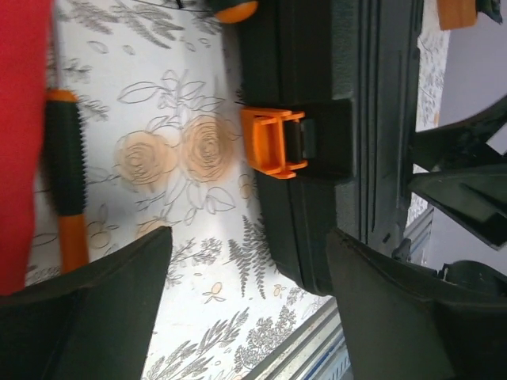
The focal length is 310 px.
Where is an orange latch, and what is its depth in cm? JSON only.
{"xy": [263, 123], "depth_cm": 15.8}
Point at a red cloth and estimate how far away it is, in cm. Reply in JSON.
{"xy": [25, 19], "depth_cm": 9.0}
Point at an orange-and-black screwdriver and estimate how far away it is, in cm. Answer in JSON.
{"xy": [64, 146], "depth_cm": 11.1}
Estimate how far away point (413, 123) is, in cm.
24.4
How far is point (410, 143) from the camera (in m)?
0.246
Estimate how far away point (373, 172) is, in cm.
19.5
